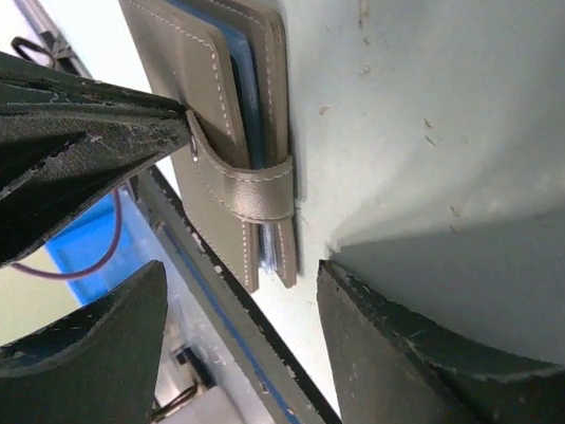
Q1. Not the pixel distance, the real one: how far is point [538, 212] from point [14, 60]? No need to be exact.
A1. 5 inches

Q2. I'd like to know the distance between point [299, 262] and point [140, 310]. No need to be exact.
A2. 3 inches

Q3. Let me know the depth of point [268, 91]. No need to be exact.
A3. 5 inches

Q4. What's the z-distance of point [538, 212] from the camera? No need to be exact.
A4. 3 inches

Q5. Of point [14, 60] and point [140, 310], which has the smaller depth?
A5. point [140, 310]

